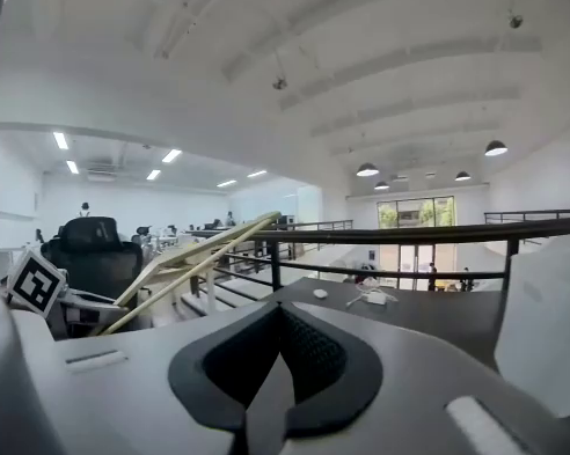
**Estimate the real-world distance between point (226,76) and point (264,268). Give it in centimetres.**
380.1

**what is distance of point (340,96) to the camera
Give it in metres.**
3.032

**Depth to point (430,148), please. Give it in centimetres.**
435.8

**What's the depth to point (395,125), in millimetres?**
3692

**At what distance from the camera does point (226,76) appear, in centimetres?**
234.8

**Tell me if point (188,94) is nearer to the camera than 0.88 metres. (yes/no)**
no

